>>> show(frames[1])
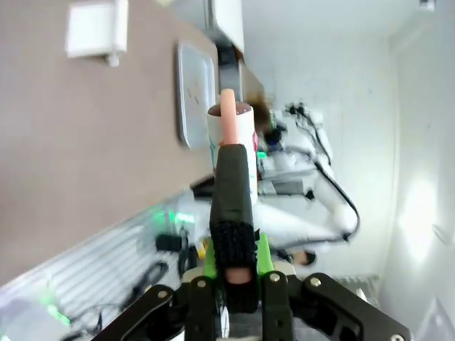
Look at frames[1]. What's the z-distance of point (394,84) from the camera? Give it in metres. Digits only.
3.12

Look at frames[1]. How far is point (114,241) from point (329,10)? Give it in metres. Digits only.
3.39

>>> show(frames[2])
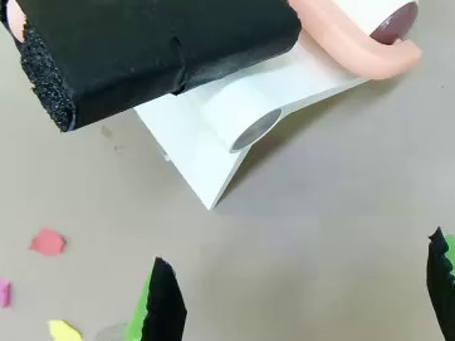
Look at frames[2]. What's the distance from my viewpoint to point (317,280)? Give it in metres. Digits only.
0.23

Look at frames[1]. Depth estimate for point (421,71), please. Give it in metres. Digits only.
2.22

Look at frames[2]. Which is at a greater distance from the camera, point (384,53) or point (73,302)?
point (73,302)

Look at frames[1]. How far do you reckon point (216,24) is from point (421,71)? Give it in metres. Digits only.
2.51

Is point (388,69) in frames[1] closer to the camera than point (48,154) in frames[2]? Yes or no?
No

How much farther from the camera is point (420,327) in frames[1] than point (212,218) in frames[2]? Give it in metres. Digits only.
1.71

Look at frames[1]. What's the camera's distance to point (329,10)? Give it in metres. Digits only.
2.68

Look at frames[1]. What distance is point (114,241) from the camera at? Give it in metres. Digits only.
0.69

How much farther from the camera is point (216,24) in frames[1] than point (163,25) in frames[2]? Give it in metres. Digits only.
1.06

